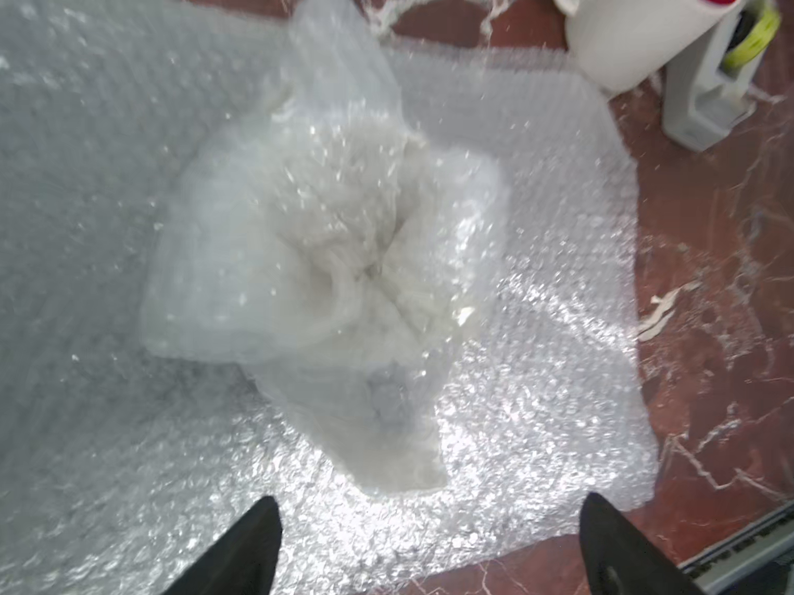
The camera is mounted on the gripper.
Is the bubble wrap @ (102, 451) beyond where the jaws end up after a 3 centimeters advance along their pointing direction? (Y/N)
Y.
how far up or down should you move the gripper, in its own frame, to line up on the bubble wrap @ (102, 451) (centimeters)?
4.6 centimeters down.
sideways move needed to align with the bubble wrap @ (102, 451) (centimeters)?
15.9 centimeters to the left.
